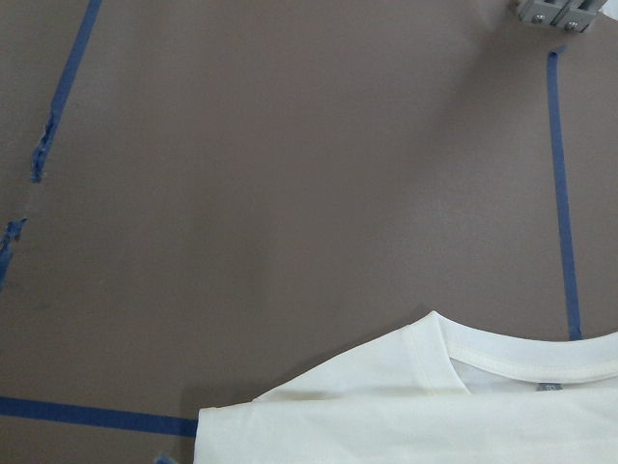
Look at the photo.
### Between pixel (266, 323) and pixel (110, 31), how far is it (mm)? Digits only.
265

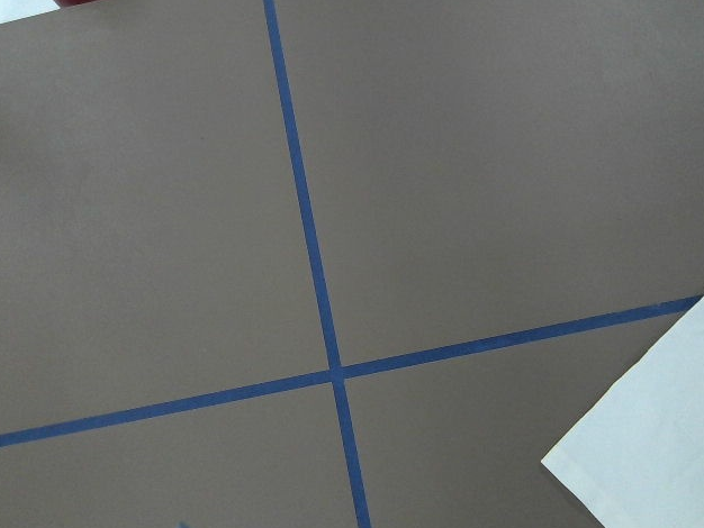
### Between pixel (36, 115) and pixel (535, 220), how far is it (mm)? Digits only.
470

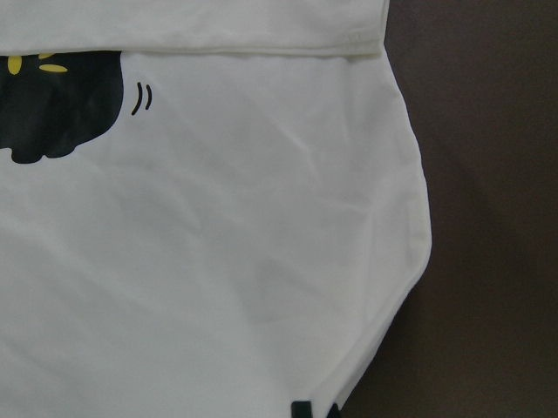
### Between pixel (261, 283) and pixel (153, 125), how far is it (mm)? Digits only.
120

